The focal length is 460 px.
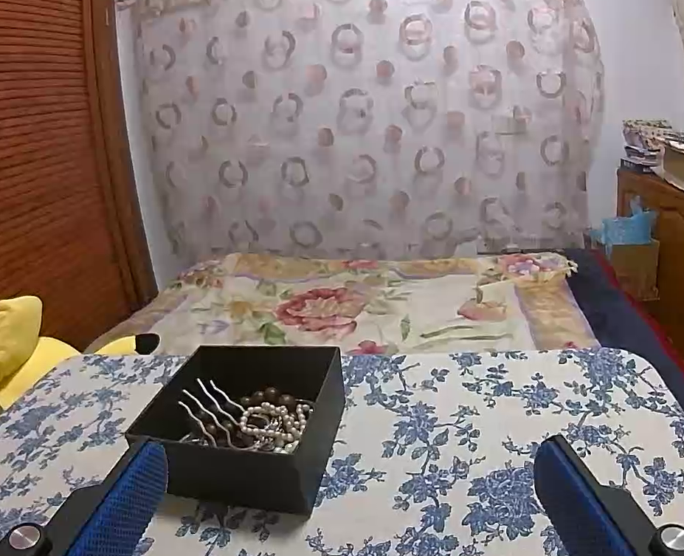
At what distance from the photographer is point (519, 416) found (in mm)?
331

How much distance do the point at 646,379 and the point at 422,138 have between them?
1.886m

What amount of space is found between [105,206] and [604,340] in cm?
147.4

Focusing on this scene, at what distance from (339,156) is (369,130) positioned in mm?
195

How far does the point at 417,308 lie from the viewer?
4.000 feet

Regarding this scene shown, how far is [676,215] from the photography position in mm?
1434

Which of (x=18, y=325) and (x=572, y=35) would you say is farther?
(x=572, y=35)

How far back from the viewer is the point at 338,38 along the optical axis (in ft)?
6.413

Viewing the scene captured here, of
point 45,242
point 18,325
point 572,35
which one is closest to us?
point 18,325

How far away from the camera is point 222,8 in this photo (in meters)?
1.950

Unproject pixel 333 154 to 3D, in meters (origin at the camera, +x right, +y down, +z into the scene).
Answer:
(-0.044, -0.596, 2.148)

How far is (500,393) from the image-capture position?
1.193ft

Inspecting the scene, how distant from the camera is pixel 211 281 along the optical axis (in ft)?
4.735

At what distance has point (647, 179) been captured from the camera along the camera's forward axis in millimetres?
1658

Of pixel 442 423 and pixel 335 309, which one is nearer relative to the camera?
pixel 442 423

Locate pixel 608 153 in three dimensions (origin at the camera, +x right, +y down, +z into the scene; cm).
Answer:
(132.6, -64.9, 194.7)

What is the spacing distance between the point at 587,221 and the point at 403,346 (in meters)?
1.538
